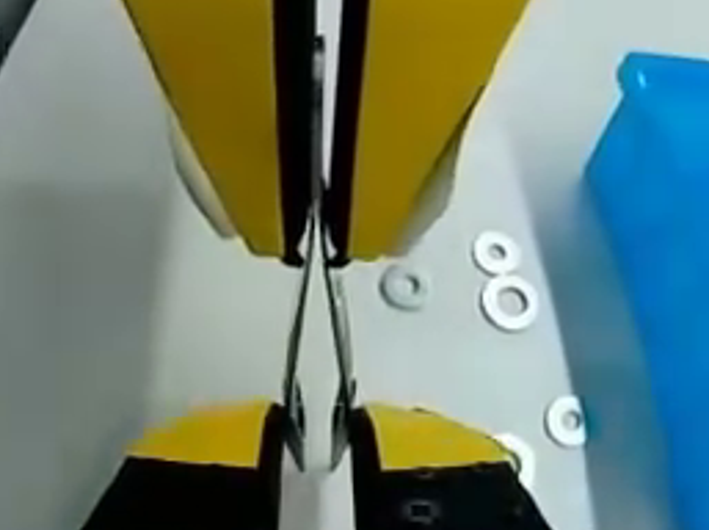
1. What is the distance between the camera and the point at 48,420? A rough figure will do.
It's 14 centimeters away.
2. What is the distance between the camera and the point at 685,200? A rough figure will do.
It's 15 centimeters away.
3. What is the distance between the camera and the point at 346,249? A rough figure will do.
It's 6 centimeters away.
